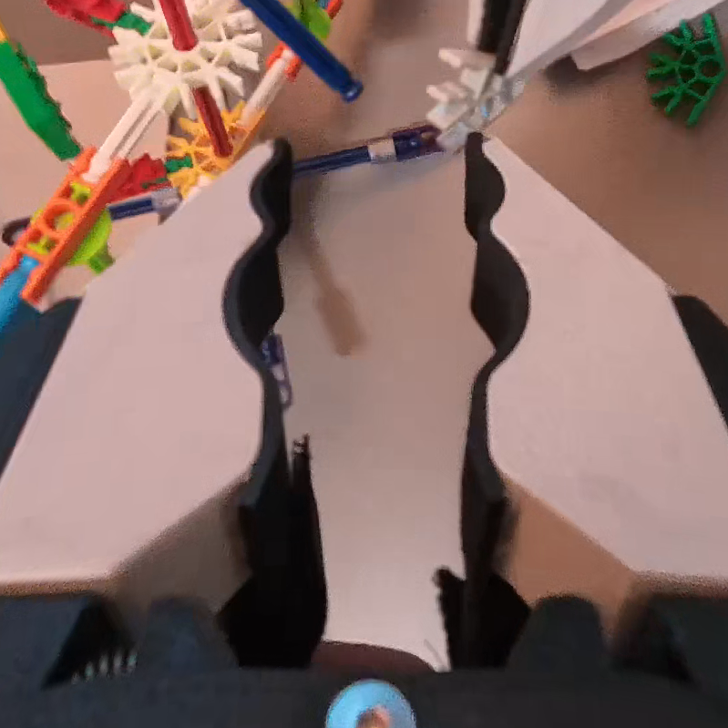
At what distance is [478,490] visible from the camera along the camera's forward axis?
76 mm

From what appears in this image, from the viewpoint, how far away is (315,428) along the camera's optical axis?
0.871 feet

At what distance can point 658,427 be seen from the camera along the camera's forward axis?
0.077m

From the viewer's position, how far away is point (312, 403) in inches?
10.47

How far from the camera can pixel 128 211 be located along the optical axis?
245mm

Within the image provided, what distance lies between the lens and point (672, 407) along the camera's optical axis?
0.080m

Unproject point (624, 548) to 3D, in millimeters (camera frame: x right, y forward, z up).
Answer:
(23, 68, -15)

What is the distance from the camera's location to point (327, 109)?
0.869ft

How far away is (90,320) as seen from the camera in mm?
91

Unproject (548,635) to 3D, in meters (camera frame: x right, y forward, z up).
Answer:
(0.014, 0.063, -0.020)

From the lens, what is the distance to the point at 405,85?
0.839 feet
